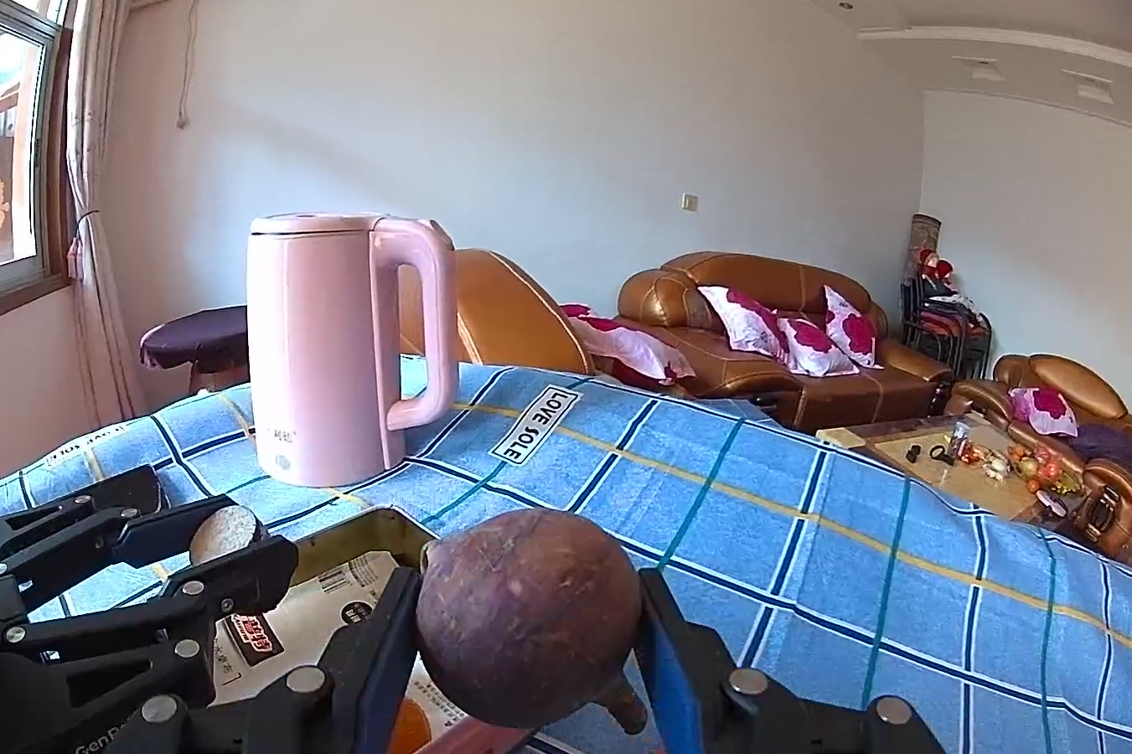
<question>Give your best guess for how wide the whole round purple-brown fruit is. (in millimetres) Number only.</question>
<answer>45</answer>
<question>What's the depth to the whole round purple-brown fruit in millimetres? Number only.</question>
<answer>85</answer>
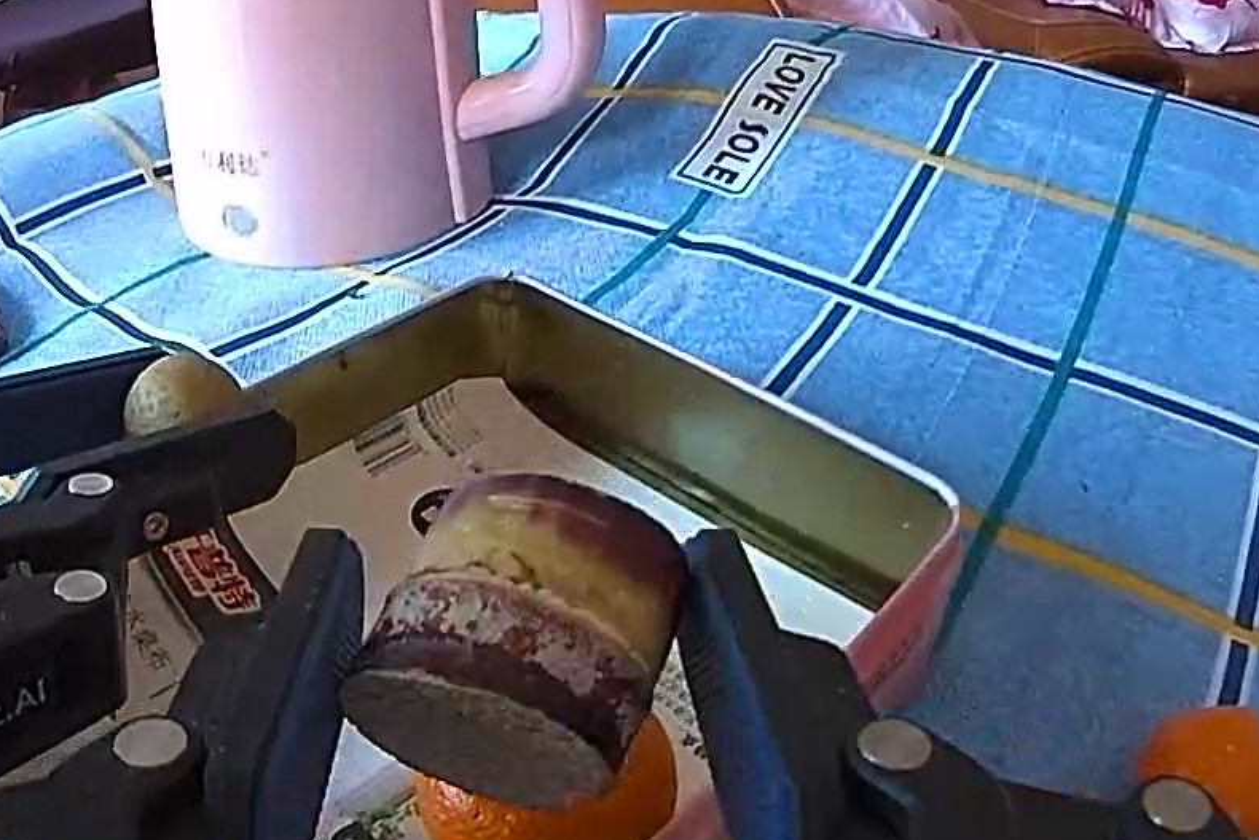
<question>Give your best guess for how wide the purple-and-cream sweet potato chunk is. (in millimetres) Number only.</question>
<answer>30</answer>
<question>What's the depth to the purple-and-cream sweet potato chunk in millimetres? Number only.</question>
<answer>92</answer>
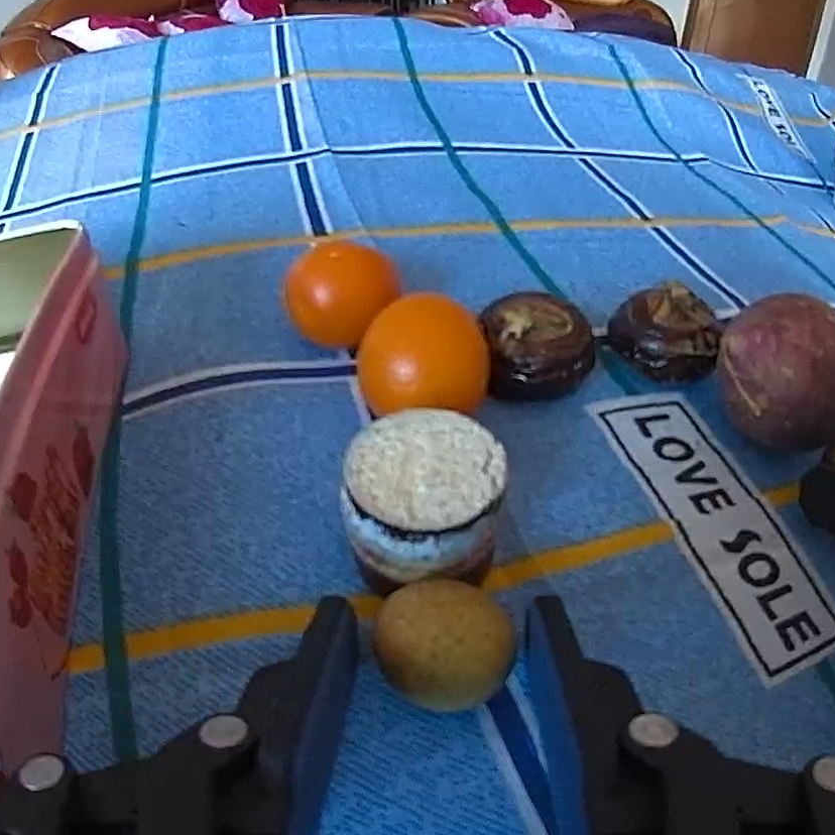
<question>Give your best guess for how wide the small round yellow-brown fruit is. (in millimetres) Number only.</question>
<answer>27</answer>
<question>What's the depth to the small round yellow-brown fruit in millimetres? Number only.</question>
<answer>105</answer>
